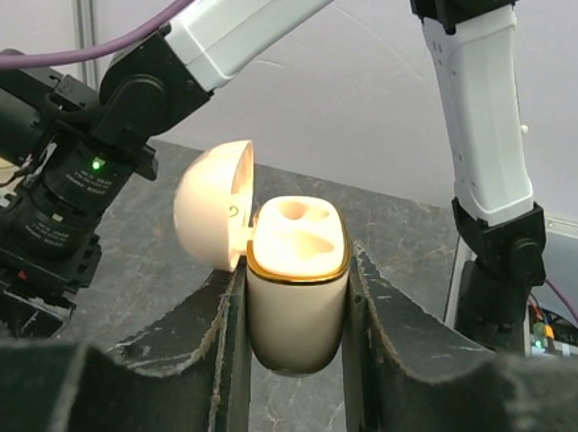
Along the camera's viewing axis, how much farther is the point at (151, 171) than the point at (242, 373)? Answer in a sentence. The extra depth of the point at (151, 171) over the point at (242, 373) is 29.3 centimeters.
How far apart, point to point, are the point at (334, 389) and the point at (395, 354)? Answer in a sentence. distance from the point at (334, 389) to the point at (395, 354) is roughly 41.9 centimeters
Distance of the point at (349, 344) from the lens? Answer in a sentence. The distance between the lens and the point at (349, 344) is 11.1 centimeters.
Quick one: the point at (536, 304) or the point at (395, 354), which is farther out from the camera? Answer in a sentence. Of the point at (395, 354) and the point at (536, 304), the one sitting further away is the point at (536, 304).
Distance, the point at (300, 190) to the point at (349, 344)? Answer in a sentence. In the real scene, the point at (300, 190) and the point at (349, 344) are separated by 70.9 centimeters, point to point.
